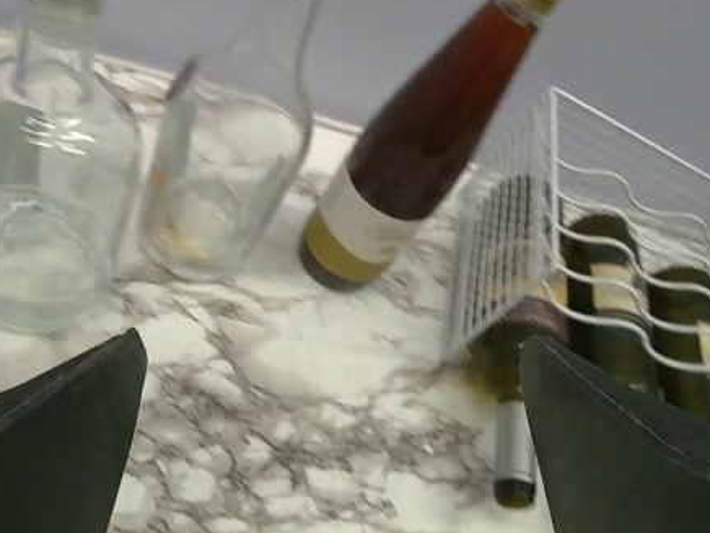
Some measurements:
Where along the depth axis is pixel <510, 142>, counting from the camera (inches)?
22.4 inches
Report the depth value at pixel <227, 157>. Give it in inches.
14.8 inches
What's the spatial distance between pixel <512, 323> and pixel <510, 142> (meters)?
0.180 meters
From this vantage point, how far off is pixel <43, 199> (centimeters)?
31.0 centimeters
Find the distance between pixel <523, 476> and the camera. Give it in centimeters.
42.1 centimeters
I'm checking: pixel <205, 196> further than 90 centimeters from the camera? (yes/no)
no
